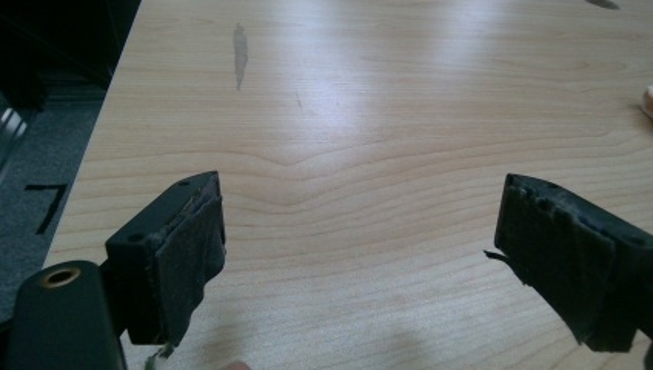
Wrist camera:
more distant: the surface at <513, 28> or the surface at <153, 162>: the surface at <513, 28>
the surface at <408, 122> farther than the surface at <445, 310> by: 3.0 inches
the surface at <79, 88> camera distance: 48.7 inches
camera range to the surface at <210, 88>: 7.7 inches
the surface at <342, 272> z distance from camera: 5.1 inches
